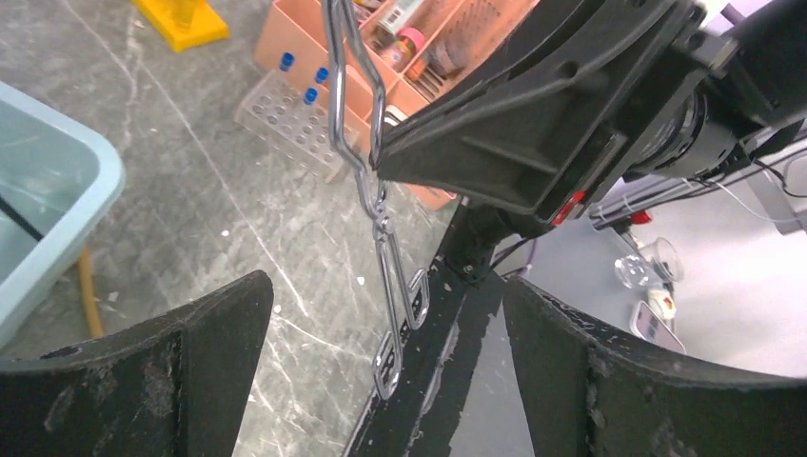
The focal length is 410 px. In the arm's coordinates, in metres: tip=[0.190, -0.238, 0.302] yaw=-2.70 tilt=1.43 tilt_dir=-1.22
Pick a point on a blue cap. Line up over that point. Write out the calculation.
Blue cap: pixel (286, 59)
Spot straight below the gripper: (221, 386)
Offset right in the image ≈ -0.019 m (measured parallel to the ground, though from here the point appears right of the landing spot)
Offset up in the image ≈ 0.325 m
Image right, in the arm's axes = (cos(yaw), sin(yaw)) = (cos(-2.70), sin(-2.70)) = (-0.904, -0.427)
Image up, in the arm's axes = (-sin(yaw), cos(yaw)) = (0.427, -0.904)
Move = offset right × image right + offset up × image up = -0.019 × (-0.904, -0.427) + 0.325 × (0.427, -0.904) = (0.156, -0.286) m
Goal = tip + move = (0.190, -0.238) + (0.156, -0.286) = (0.346, -0.524) m
Distance to move = √(0.156² + (-0.286)²) = 0.326 m
Lined up to begin with (within 0.02 m)? 0.326 ≥ 0.02, so no
